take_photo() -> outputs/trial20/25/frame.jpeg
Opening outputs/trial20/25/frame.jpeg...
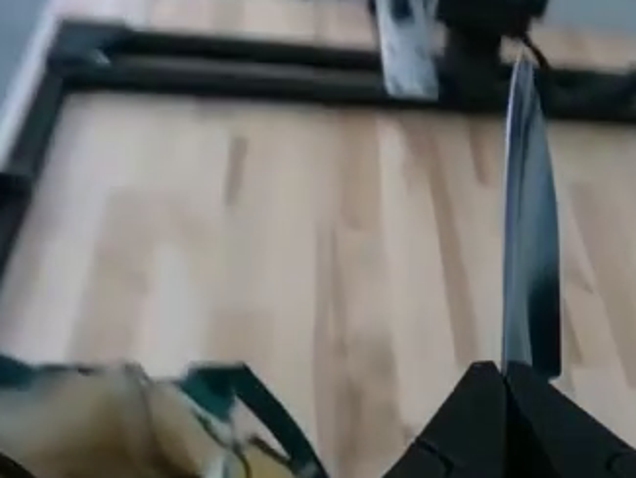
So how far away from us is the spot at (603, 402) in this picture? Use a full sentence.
The camera is separated from the spot at (603, 402) by 439 mm.
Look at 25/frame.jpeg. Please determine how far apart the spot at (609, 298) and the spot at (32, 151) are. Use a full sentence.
Measured in 3D, the distance from the spot at (609, 298) to the spot at (32, 151) is 484 mm.
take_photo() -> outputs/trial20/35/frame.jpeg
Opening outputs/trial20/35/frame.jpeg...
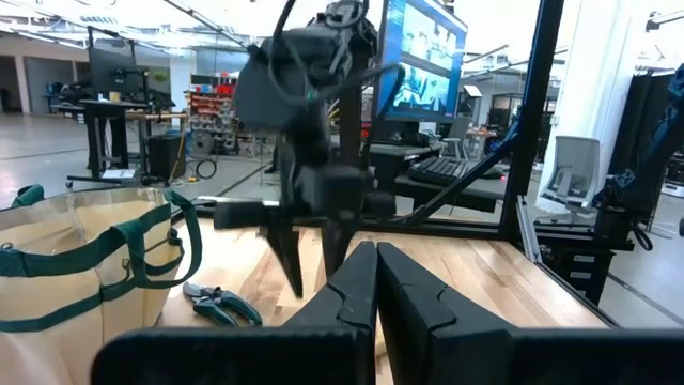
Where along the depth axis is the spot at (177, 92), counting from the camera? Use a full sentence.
In this image, the depth of the spot at (177, 92) is roughly 4420 mm.
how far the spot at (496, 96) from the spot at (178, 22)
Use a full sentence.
The 3D distance between the spot at (496, 96) and the spot at (178, 22) comes to 4013 mm.
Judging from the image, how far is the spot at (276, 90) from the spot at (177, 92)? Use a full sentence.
distance from the spot at (276, 90) to the spot at (177, 92) is roughly 4825 mm
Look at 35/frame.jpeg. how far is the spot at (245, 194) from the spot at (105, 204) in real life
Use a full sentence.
The distance from the spot at (105, 204) to the spot at (245, 194) is 2813 mm.
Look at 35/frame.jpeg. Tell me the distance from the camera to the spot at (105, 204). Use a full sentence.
The camera's distance to the spot at (105, 204) comes out to 398 mm.
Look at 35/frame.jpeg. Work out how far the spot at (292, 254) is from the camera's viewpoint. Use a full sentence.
The scene depth at the spot at (292, 254) is 343 mm.
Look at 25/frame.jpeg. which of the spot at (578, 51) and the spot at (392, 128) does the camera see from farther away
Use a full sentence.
Of the spot at (578, 51) and the spot at (392, 128), the more remote from the camera is the spot at (578, 51).
